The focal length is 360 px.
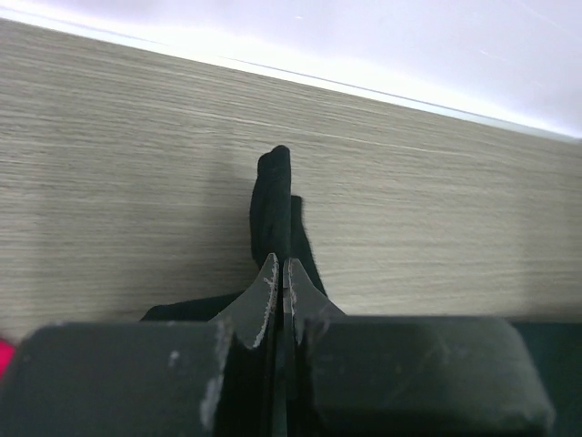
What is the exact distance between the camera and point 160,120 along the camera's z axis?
10.07 inches

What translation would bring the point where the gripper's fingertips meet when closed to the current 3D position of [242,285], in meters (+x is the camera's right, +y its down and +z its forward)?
(-0.033, 0.029, 0.113)

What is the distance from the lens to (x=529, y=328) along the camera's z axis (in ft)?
1.147

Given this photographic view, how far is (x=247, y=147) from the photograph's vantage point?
278mm

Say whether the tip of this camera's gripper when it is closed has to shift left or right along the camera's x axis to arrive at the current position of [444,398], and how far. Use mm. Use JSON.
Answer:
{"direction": "right", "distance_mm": 16}

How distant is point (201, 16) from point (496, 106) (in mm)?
305

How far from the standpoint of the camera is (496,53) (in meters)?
0.275

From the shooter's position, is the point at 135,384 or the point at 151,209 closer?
the point at 135,384

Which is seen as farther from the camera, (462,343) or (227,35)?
(227,35)

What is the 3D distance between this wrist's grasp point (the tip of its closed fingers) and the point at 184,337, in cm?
11.7

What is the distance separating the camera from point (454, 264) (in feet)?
1.111

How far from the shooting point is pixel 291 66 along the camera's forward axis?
0.952ft

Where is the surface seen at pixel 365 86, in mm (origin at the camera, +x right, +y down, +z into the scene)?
(67, -122, 323)

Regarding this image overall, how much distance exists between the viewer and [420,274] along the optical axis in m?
0.323

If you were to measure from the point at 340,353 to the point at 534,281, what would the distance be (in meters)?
0.430

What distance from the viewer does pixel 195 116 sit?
266 millimetres

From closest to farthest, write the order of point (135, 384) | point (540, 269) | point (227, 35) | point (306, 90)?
point (135, 384)
point (227, 35)
point (306, 90)
point (540, 269)

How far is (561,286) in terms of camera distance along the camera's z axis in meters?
0.390

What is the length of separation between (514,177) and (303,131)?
0.251 meters

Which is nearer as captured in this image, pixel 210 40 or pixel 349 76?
pixel 210 40

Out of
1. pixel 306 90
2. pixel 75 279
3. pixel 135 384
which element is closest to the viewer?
pixel 135 384

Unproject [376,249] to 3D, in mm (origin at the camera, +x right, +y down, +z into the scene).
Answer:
(73, 25, 308)

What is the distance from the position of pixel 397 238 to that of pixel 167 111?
21.6 cm

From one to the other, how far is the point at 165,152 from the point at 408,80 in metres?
0.216

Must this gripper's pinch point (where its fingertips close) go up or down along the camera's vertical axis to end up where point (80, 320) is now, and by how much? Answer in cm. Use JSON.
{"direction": "down", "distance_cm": 4.4}

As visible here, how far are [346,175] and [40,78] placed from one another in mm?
231

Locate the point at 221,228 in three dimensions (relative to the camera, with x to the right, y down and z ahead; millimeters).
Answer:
(-52, 6, 262)
